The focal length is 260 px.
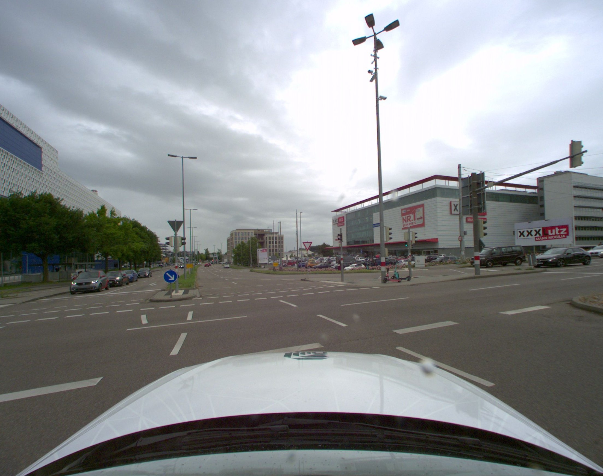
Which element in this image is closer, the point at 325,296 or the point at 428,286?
the point at 325,296

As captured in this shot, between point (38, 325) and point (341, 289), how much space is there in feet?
35.7

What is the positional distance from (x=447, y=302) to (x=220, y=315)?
6789 mm

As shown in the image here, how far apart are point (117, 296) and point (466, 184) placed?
22.5m

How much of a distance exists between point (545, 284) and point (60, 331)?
16.5 m

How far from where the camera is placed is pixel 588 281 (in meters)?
10.6

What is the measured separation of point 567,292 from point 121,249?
65.5 meters

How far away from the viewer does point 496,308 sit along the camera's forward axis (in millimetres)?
6581

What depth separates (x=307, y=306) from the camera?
27.9 ft

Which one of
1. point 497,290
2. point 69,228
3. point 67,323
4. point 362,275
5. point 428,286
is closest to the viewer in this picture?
point 67,323

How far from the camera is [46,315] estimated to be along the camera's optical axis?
9822 mm

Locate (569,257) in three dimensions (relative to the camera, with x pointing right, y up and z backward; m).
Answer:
(20.24, -1.45, -19.85)

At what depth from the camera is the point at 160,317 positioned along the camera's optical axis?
26.5 ft

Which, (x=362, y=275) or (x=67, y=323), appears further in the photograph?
(x=362, y=275)

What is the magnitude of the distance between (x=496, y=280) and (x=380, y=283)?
5.51 m

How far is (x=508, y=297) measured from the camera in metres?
8.02

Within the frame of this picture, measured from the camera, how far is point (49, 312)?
414 inches

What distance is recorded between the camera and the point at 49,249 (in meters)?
32.4

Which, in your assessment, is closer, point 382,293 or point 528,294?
point 528,294

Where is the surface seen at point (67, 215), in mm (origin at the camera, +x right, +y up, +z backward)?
(-27448, 2622, -31344)

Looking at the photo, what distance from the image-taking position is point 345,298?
964cm

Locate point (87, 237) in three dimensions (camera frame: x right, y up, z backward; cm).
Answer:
(-2626, -1, -3260)

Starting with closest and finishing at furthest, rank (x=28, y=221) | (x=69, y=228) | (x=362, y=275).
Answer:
(x=362, y=275)
(x=28, y=221)
(x=69, y=228)
